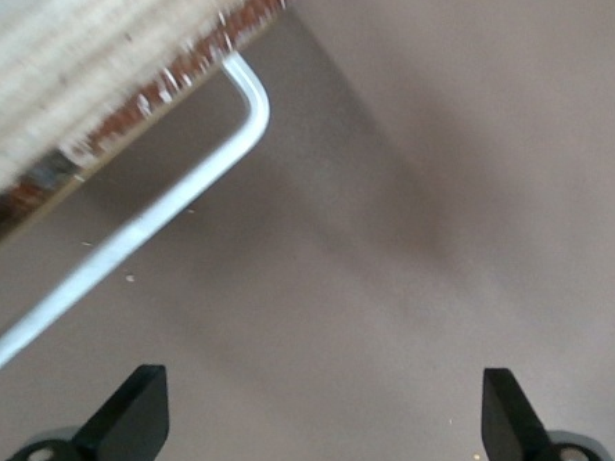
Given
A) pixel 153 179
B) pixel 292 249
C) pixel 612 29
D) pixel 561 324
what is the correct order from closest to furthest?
pixel 153 179 < pixel 292 249 < pixel 612 29 < pixel 561 324

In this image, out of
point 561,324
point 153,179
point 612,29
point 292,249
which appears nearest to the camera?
point 153,179

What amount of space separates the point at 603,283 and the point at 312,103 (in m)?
0.299

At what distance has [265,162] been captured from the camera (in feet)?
1.150

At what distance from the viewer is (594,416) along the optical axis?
47.1 centimetres

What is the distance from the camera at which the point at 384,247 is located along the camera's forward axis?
0.384m

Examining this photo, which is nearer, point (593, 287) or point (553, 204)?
point (553, 204)

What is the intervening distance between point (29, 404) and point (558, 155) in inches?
15.99

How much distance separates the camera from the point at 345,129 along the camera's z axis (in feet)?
1.180

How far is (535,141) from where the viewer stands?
15.71 inches

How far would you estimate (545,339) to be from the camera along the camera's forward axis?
1.439 ft

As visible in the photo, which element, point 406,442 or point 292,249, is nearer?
point 292,249

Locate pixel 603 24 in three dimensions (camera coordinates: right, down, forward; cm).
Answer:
(23.4, -16.3, 39.4)

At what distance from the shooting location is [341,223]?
1.221 ft

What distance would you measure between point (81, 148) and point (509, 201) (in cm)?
33.3

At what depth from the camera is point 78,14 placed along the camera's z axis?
0.203 metres

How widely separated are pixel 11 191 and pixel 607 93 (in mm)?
421

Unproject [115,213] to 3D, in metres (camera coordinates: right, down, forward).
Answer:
(-0.115, -0.011, 0.335)

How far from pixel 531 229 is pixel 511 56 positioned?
0.136 m

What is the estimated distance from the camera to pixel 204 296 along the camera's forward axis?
359 mm

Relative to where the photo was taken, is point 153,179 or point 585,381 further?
point 585,381

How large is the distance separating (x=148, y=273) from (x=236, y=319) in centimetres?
6.4

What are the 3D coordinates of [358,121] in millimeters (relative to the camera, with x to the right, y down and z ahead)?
(35, -75, 361)
